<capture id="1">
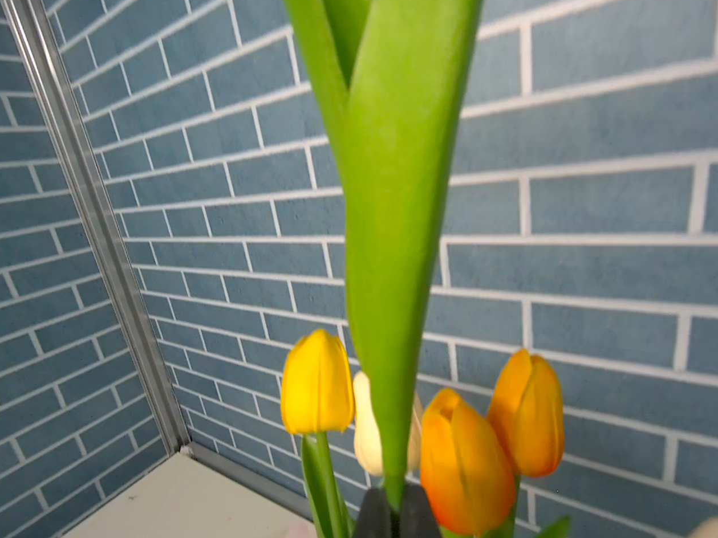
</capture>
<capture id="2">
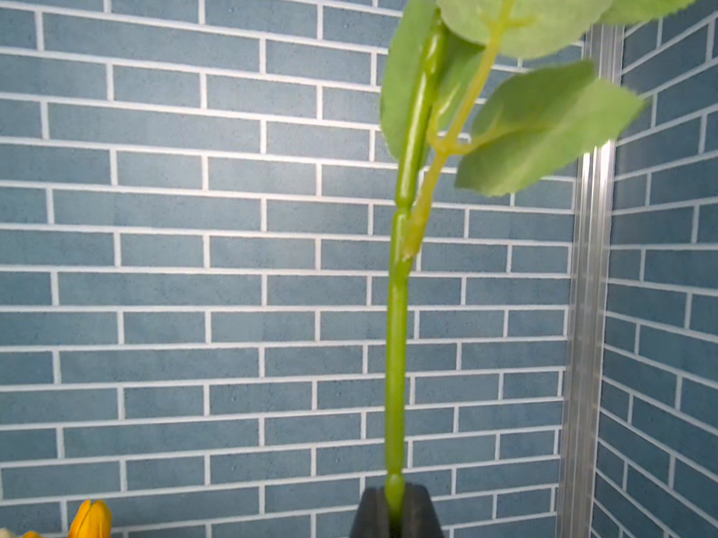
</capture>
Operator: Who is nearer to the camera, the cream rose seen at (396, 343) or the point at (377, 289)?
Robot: cream rose seen at (396, 343)
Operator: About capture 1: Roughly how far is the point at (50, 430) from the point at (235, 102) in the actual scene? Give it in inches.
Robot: 20.7
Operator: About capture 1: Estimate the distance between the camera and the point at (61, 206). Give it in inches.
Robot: 23.2
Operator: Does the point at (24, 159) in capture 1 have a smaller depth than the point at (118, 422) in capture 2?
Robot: nope
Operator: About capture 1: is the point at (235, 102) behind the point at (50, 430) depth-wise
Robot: nope
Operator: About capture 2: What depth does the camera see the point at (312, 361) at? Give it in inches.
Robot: 19.0
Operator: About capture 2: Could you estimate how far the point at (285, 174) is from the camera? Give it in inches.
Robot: 18.3
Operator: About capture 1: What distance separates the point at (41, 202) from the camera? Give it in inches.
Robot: 22.5
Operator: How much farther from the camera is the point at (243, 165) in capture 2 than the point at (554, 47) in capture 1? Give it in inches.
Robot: 9.5
